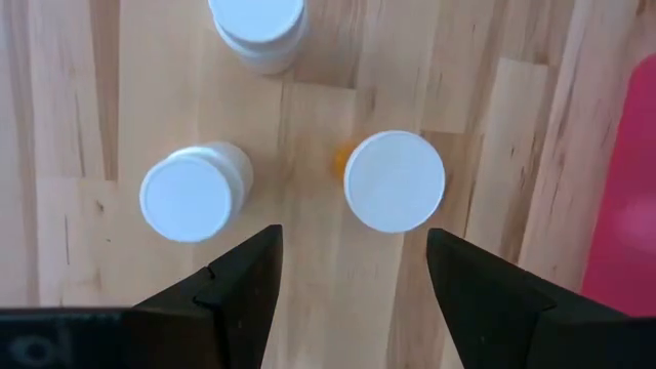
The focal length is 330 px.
If I put my fingers on the right side of the round white cap at 395,174, from the camera's view, are they between the round white cap at 395,174 and the white bottle at 260,25?
[1] no
[2] yes
Answer: 1
If the white bottle at 260,25 shifted slightly left in the frame, would the horizontal distance between the white bottle at 260,25 and the round white cap at 395,174 shrink?
[1] yes
[2] no
Answer: 2
